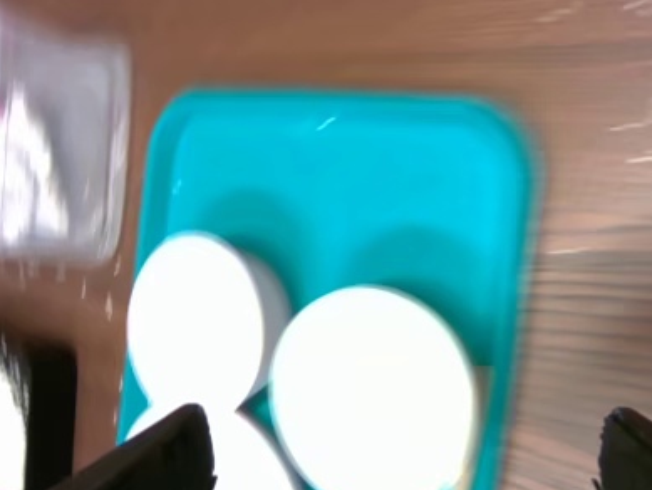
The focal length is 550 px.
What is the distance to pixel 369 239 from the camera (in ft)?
1.142

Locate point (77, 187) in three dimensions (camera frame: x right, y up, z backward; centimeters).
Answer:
(-21.9, 5.2, -52.2)

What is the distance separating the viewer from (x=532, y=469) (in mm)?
290

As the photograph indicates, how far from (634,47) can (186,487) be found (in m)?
0.285

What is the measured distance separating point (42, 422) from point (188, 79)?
0.317 m

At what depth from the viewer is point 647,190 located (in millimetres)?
256

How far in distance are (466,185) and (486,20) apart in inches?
3.86

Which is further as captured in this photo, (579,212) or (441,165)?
(441,165)

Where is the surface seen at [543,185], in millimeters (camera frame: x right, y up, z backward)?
(121, 33, -287)

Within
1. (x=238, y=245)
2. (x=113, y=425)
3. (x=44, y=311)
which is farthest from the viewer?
(x=44, y=311)

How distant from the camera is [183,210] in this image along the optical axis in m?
0.447

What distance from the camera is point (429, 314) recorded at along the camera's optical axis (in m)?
0.275

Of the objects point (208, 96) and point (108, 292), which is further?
point (108, 292)

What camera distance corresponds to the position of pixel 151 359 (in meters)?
0.402

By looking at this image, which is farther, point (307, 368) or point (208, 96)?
point (208, 96)

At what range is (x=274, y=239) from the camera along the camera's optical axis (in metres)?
0.394

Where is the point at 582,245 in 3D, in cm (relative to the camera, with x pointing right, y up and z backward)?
(13.7, -0.1, -27.5)

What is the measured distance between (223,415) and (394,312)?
165 millimetres

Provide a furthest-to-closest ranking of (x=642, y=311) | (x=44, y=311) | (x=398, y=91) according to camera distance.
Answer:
1. (x=44, y=311)
2. (x=398, y=91)
3. (x=642, y=311)

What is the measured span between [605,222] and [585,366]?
0.078 m

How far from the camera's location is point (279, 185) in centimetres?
39.2

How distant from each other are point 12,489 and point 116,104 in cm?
38.6

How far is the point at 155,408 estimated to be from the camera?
0.434 m
